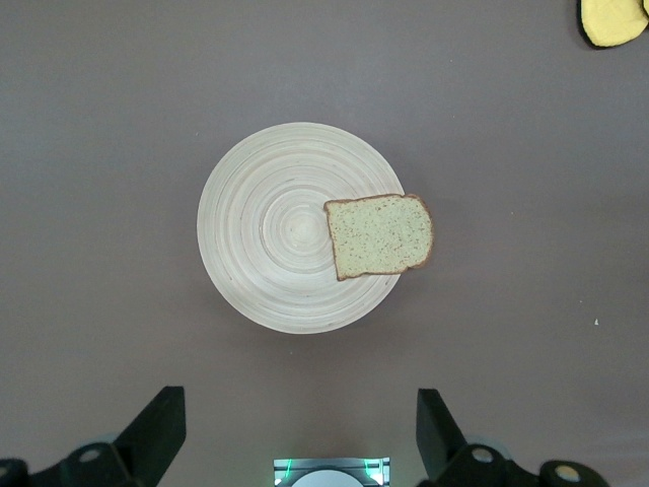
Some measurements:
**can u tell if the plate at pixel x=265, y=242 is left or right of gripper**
The answer is left.

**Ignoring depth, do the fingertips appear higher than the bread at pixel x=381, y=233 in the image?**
No.

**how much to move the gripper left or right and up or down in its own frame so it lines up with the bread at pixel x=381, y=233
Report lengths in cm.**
You'd move 8.3 cm right and 4.8 cm up.

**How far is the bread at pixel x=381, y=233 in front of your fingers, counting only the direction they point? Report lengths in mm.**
Estimated 378 mm.

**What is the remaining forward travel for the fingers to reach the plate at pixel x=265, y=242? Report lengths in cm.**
42.0 cm in the pointing direction.

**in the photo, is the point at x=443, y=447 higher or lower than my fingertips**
The point at x=443, y=447 is lower in the photo.

